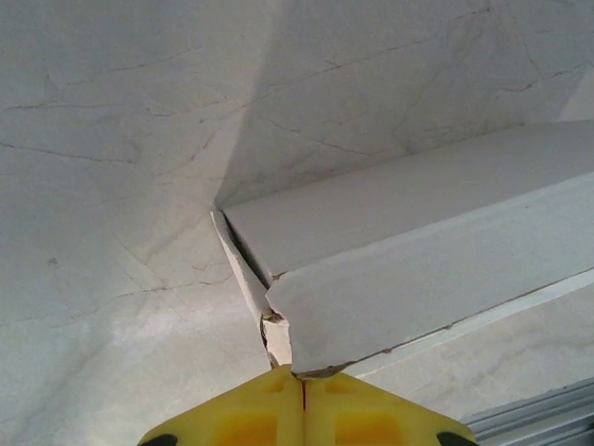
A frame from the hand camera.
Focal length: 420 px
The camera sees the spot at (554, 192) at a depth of 4.6 inches.
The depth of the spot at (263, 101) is 8.4 inches.
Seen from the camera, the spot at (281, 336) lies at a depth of 3.7 inches.
